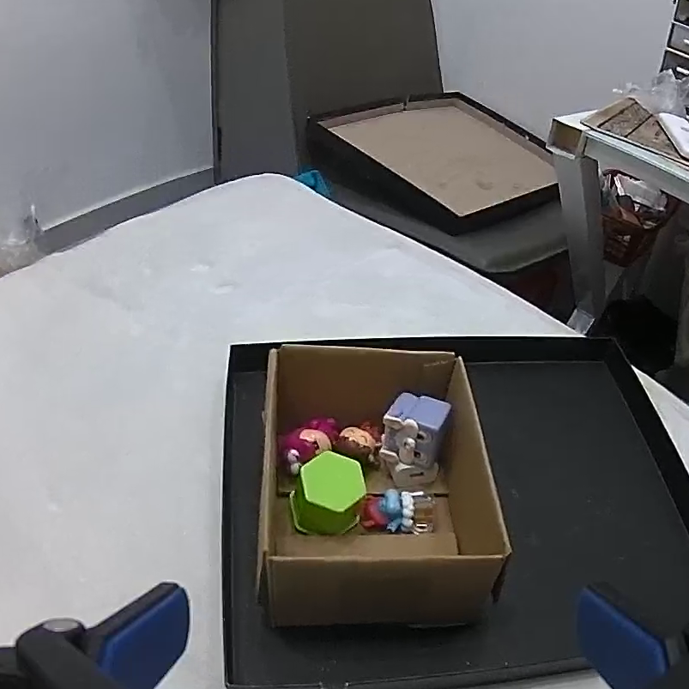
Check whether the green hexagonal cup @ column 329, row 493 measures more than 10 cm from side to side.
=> nope
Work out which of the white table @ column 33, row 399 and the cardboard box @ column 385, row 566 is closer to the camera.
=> cardboard box
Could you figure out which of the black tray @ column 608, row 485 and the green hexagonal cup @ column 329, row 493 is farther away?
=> black tray
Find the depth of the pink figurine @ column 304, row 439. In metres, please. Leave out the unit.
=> 0.488
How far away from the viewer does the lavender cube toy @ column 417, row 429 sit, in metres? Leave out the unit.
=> 0.475
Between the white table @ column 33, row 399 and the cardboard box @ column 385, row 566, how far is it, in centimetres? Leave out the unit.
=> 41.1
